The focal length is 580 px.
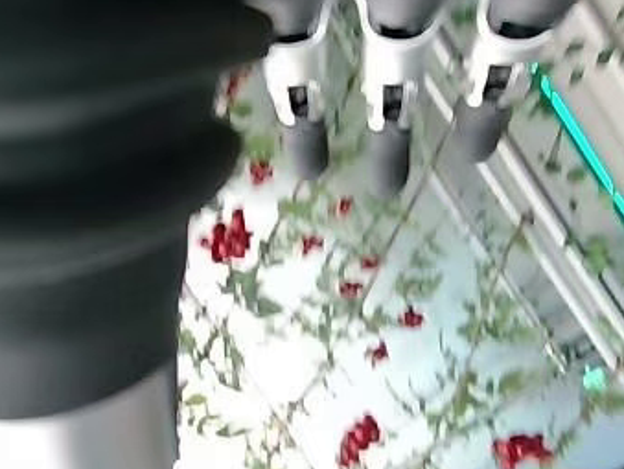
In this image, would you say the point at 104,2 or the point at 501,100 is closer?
the point at 104,2

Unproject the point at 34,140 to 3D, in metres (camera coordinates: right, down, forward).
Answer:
(-0.028, -0.009, 0.061)

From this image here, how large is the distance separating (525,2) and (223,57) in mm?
75

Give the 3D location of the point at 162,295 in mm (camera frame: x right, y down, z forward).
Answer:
(-21, 9, 83)

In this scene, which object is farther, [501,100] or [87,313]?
[501,100]

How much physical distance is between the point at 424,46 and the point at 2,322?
0.138 meters

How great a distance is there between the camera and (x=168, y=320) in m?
0.087

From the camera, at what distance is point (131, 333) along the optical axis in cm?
8.1

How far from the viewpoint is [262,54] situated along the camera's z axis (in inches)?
3.07

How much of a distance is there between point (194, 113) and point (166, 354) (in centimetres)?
3.8

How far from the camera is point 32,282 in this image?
68 millimetres

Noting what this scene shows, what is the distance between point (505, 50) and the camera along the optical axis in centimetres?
14.5

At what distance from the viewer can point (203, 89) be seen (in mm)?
72

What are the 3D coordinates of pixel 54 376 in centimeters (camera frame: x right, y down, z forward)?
(-3.5, 1.9, 7.8)

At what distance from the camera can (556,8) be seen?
0.393 ft

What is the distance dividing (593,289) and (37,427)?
80.2 cm

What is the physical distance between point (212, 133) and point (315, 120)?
115 millimetres

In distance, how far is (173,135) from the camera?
0.233 ft

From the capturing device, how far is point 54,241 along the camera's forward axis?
0.209 feet
